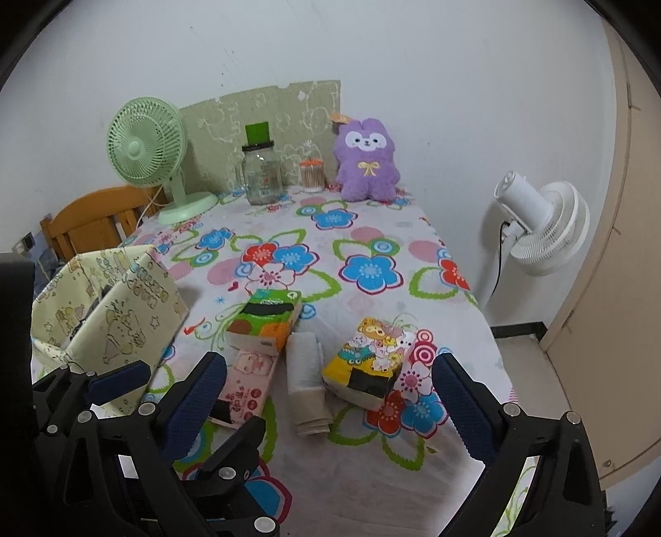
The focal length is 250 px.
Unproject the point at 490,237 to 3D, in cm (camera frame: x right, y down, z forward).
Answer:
(53.6, -14.9, 70.7)

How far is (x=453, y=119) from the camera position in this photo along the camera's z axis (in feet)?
1.65

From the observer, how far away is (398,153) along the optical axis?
0.58 m

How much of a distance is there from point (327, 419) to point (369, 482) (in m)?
0.06

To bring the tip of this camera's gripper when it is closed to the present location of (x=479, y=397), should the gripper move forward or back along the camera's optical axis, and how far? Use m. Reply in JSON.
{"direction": "back", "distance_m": 0.057}

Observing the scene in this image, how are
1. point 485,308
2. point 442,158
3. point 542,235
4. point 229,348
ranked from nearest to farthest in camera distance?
point 229,348, point 542,235, point 442,158, point 485,308

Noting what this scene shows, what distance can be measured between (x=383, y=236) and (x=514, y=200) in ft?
1.26

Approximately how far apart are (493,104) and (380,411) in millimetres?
765

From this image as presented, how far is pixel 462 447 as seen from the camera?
0.14m

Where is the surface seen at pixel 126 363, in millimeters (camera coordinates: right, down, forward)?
(-179, 71, 164)

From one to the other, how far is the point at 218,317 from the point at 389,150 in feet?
1.59

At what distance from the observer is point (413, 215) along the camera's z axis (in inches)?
18.03

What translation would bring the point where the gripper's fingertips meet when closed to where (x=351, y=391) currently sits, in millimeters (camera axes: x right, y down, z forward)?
(16, 42, 43)

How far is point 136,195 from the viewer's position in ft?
2.00

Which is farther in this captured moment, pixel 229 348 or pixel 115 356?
pixel 229 348

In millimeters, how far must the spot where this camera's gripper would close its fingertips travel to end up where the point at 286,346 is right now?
100

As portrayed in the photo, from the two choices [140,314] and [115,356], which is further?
[140,314]

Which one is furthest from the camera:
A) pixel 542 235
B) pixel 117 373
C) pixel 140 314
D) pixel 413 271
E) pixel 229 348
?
pixel 542 235

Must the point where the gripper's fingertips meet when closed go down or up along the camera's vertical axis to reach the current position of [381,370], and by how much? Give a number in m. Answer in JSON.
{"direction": "down", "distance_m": 0.029}

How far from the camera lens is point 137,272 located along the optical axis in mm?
188

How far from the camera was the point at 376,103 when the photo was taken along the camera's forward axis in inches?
19.83

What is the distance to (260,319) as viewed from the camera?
227mm

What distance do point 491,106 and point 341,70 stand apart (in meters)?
0.41

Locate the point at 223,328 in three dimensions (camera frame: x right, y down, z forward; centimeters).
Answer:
(-11.3, 4.9, 25.5)

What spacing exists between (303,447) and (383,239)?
1.018ft

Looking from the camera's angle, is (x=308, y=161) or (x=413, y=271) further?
(x=308, y=161)

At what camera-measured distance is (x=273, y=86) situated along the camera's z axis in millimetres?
482
